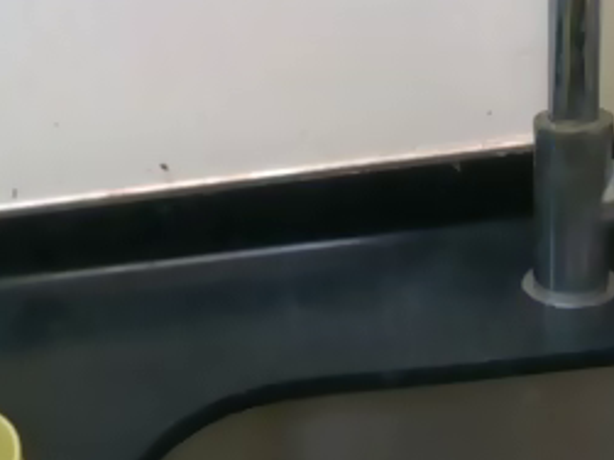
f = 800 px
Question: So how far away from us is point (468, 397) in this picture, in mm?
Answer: 370mm

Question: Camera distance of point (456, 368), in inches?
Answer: 14.9in

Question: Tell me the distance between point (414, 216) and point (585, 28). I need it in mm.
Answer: 171mm

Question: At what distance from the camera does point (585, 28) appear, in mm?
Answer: 360mm

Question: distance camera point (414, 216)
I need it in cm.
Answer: 49.9cm

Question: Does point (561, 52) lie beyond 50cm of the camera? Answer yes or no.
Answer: No

